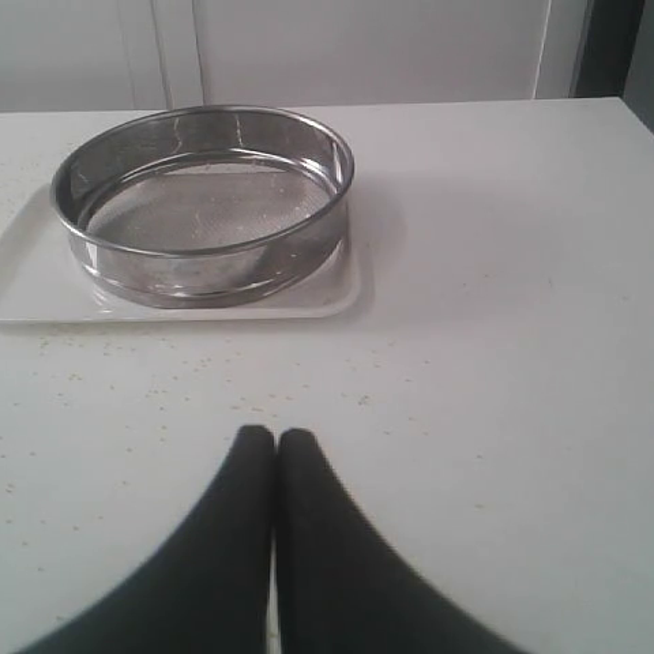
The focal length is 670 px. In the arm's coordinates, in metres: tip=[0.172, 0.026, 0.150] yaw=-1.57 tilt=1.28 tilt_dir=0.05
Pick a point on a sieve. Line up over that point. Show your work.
Sieve: at (199, 260)
Spot straight below the gripper: below the picture
Offset right in the picture ≈ -0.055 m
Offset up in the picture ≈ 0.239 m
Picture right, in the arm's axes = (cos(yaw), sin(yaw)) = (cos(-1.57), sin(-1.57)) = (0.001, -1.000)
Picture up, in the arm's axes = (-sin(yaw), cos(yaw)) = (1.000, 0.001)
Move = offset right × picture right + offset up × picture up = -0.055 × (0.001, -1.000) + 0.239 × (1.000, 0.001) = (0.239, 0.055) m
Goal = tip + move = (0.172, 0.026) + (0.239, 0.055) = (0.411, 0.081) m
Length of the move = √(0.239² + 0.055²) = 0.245 m
Lined up before the move (within 0.02 m)? 0.245 ≥ 0.02, so no
